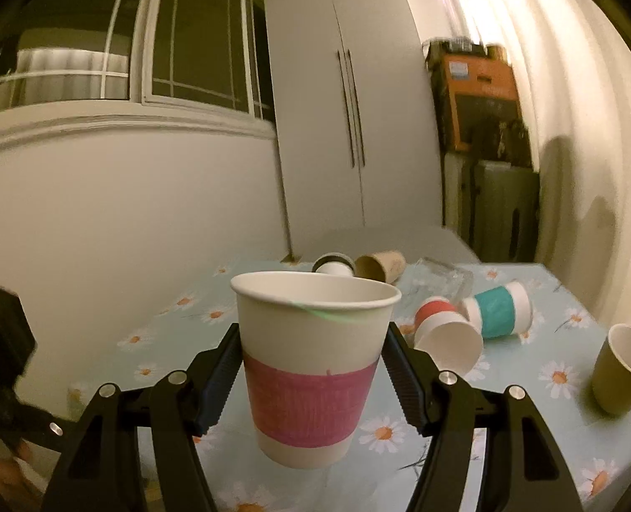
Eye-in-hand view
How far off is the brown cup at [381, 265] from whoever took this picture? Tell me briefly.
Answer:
Maybe 15.6 inches.
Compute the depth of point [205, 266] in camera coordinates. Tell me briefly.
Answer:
About 39.4 inches from the camera.
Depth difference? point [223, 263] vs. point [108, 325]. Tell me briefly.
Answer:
Around 23.1 inches, I think.
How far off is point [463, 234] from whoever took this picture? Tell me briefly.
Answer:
Its depth is about 45.4 inches.
